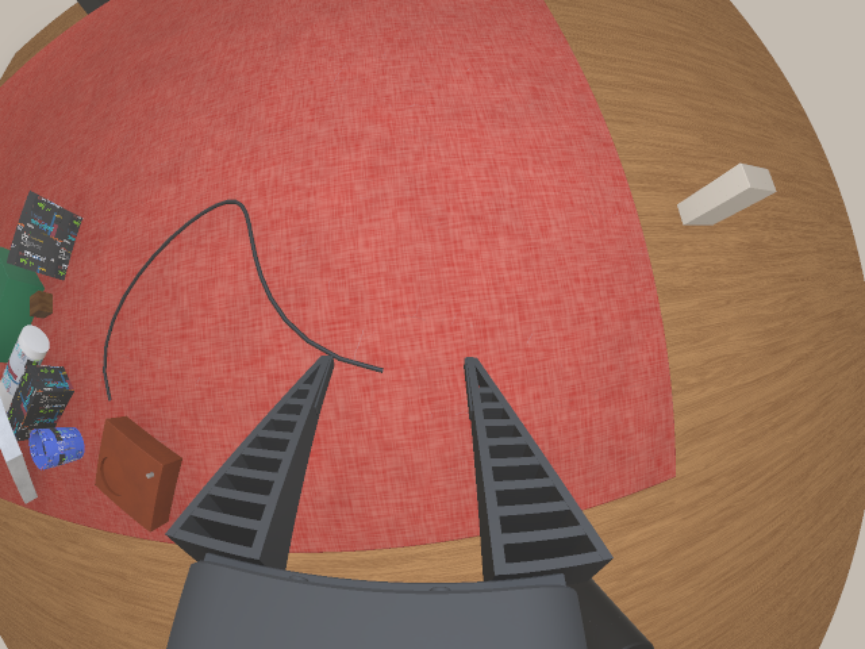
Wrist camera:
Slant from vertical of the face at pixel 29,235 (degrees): 0°
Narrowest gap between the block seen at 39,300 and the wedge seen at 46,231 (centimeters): 2.3 cm
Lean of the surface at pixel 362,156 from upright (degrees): 90°
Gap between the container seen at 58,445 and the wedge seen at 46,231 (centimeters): 19.7 cm
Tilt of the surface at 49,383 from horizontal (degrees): 90°
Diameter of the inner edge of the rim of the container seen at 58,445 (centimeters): 4.2 cm
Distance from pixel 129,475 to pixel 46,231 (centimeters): 33.1 cm
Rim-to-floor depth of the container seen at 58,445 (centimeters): 6.2 cm
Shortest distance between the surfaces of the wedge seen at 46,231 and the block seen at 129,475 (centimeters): 23.0 cm
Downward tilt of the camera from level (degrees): 83°
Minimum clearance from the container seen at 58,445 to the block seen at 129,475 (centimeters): 6.3 cm
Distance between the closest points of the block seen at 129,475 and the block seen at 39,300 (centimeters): 21.8 cm
